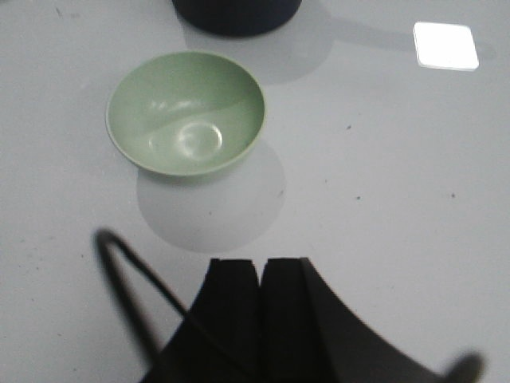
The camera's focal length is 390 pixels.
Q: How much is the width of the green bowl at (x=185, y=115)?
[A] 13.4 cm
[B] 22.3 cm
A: A
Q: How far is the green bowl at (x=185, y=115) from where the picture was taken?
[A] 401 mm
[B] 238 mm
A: A
